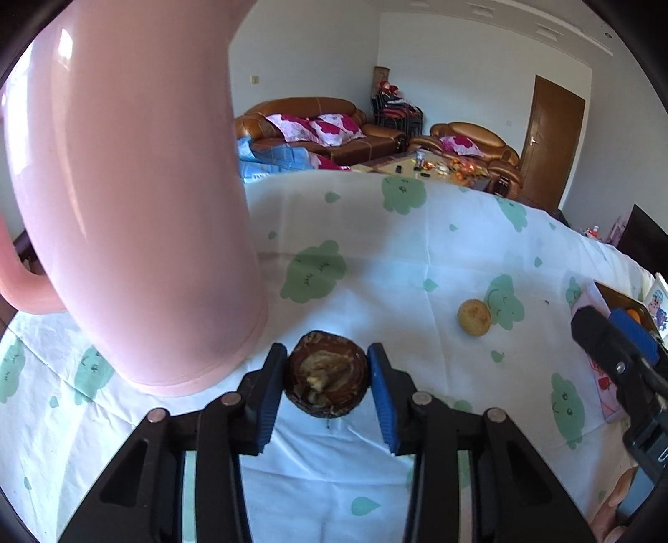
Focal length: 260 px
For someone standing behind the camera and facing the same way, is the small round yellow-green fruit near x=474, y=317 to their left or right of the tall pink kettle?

Right

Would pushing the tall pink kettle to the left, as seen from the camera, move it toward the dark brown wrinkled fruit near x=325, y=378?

No

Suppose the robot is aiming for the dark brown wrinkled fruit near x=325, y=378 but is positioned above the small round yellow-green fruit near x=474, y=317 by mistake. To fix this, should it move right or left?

Left

